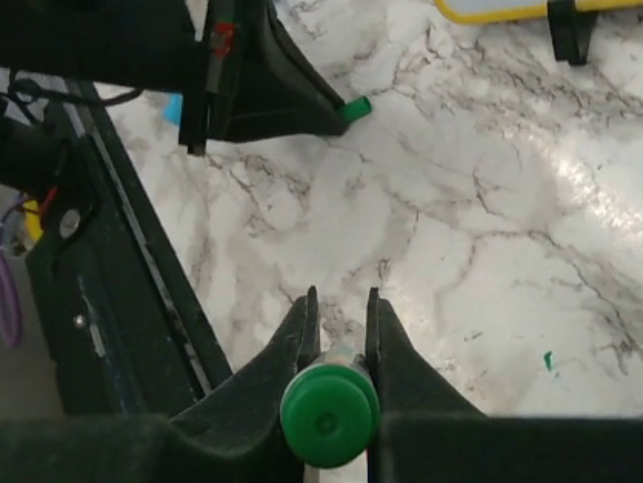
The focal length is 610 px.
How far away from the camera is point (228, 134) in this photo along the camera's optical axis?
36.7 cm

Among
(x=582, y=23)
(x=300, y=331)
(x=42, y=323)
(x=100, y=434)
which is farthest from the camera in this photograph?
(x=42, y=323)

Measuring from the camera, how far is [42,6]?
264mm

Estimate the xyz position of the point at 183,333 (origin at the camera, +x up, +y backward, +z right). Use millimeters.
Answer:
(-66, -449, -99)

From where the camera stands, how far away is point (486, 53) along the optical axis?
341 millimetres

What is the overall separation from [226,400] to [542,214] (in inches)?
9.48

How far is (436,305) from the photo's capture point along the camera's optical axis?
0.318 metres

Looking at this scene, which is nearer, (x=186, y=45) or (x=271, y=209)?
(x=186, y=45)

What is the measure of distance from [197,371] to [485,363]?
8.60 inches

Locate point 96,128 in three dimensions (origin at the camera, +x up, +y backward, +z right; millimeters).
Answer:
(112, -615, -222)

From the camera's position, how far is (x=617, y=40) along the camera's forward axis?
291 mm

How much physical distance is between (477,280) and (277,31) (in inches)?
6.79

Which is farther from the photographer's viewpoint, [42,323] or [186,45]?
[42,323]

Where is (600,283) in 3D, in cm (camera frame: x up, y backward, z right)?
(-1.9, -26.6, 12.8)

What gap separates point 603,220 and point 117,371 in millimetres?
368

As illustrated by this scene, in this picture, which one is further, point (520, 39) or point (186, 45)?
point (520, 39)

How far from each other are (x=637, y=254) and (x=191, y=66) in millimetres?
233

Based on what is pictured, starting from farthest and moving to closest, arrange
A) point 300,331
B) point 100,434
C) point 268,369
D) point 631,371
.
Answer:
1. point 631,371
2. point 300,331
3. point 268,369
4. point 100,434

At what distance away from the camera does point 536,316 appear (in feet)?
0.923

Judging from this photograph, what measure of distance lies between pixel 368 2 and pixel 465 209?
182 millimetres

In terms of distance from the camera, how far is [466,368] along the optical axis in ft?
0.973

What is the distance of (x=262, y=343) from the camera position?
38.9 centimetres

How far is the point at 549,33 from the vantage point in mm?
318
